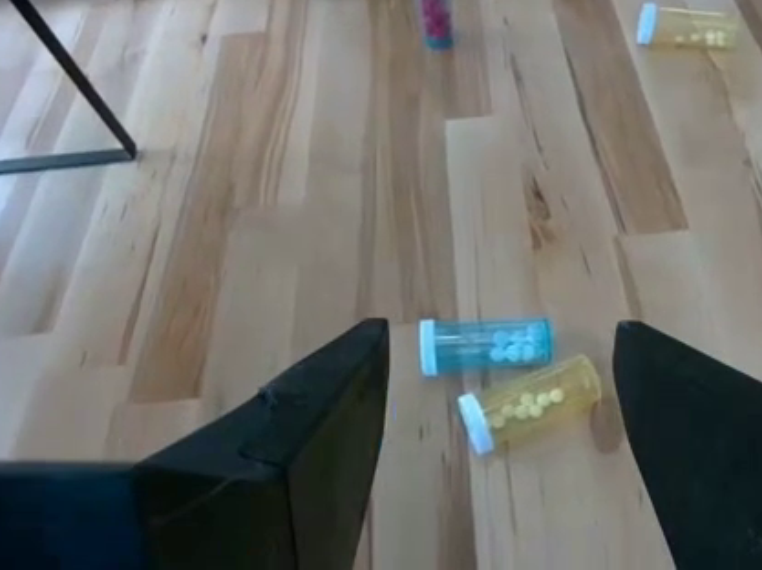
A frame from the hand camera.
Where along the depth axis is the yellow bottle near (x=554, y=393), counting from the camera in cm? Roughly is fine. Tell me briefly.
Looks like 27 cm.
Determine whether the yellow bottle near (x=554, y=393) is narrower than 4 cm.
Yes
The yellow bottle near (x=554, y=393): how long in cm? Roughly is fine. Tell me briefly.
Estimated 6 cm.
